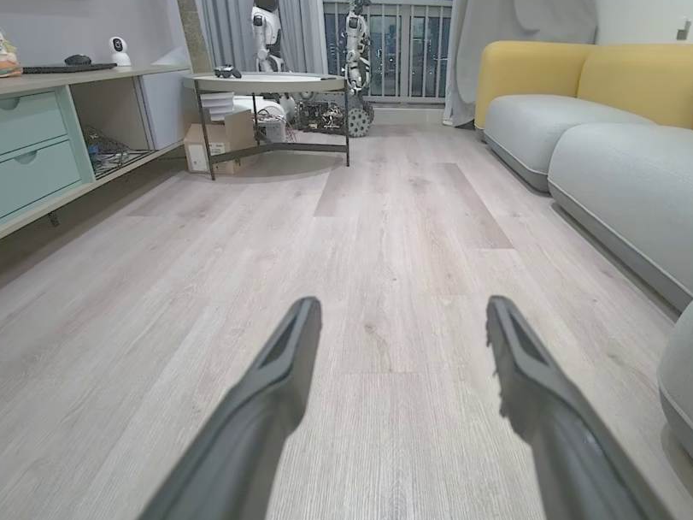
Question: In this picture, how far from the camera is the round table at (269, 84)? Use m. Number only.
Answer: 1.97

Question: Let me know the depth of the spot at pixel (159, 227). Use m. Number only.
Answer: 1.67

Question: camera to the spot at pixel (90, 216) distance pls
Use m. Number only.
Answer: 1.80

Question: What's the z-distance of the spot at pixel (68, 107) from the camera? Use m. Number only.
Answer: 1.45

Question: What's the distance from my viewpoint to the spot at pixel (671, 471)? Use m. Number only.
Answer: 0.60

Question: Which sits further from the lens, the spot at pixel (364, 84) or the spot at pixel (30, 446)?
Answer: spot at pixel (364, 84)

